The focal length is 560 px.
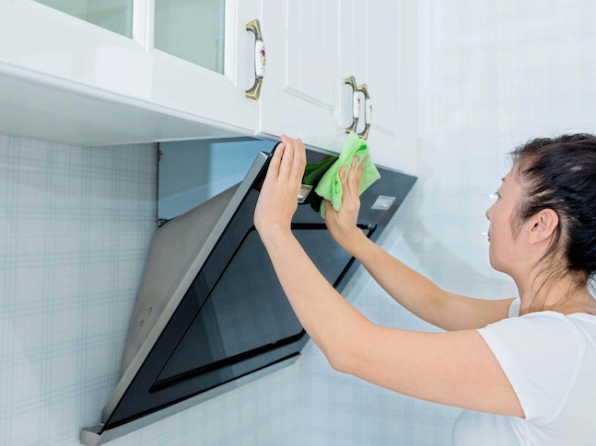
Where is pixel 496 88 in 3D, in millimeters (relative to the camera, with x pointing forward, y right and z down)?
(1510, 533, -361)

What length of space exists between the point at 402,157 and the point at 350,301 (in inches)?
18.9

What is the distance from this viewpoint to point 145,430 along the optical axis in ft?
3.81

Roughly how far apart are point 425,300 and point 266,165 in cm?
61

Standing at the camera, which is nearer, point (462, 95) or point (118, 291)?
point (118, 291)

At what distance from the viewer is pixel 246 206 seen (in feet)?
2.91

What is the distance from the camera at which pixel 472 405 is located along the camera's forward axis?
2.59 ft

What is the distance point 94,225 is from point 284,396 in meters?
0.87

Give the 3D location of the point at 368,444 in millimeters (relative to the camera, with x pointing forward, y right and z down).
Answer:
(1647, 208, 650)

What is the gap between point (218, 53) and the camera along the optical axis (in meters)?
0.78

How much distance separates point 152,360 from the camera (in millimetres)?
975

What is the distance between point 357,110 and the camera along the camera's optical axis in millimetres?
1144

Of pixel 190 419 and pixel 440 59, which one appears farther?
pixel 440 59

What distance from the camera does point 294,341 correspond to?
1.56 meters

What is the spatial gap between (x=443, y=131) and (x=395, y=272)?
1.62 feet

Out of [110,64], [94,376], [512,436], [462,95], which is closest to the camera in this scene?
[110,64]

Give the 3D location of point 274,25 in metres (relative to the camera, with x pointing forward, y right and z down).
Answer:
(0.88, -0.04, -0.31)

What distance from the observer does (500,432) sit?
36.3 inches

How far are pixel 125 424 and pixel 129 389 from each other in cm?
11

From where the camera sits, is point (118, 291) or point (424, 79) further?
point (424, 79)

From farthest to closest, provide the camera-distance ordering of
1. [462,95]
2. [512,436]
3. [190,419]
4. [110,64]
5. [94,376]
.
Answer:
[462,95], [190,419], [94,376], [512,436], [110,64]

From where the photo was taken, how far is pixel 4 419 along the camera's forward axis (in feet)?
2.96

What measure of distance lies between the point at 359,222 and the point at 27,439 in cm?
82
